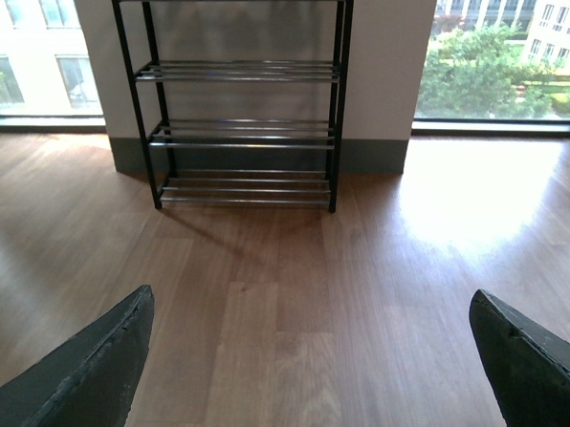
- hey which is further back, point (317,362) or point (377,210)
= point (377,210)
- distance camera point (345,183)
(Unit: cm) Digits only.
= 118.6
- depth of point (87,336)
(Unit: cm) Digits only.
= 7.5
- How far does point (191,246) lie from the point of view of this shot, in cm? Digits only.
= 91.4
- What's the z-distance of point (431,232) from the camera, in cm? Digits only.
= 97.3
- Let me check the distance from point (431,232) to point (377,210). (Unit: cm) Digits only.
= 15.7
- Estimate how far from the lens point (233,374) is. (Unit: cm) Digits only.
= 63.6
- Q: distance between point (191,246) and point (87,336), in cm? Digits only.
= 86.1
